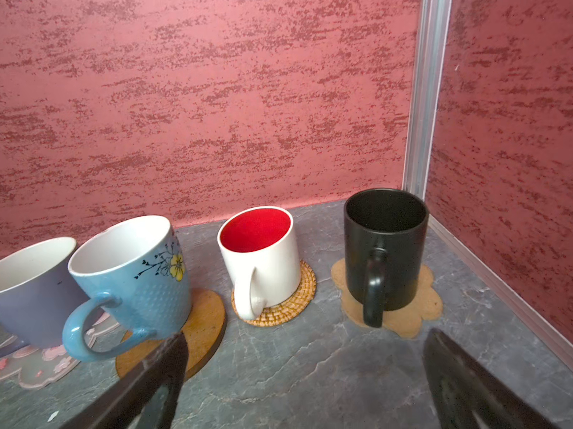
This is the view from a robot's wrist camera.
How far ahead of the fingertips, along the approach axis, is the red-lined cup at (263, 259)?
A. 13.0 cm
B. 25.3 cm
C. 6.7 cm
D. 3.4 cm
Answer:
A. 13.0 cm
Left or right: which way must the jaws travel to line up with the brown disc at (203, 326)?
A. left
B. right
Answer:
A. left
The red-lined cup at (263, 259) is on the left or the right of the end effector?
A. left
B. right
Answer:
A. left
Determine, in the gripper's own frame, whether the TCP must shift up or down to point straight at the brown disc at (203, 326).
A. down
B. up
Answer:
A. down
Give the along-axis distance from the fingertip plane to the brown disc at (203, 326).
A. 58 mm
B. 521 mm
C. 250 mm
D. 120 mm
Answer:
D. 120 mm
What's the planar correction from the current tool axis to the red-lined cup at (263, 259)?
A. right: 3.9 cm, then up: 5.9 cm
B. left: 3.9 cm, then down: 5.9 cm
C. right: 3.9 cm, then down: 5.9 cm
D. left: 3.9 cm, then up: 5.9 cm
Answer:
B. left: 3.9 cm, then down: 5.9 cm
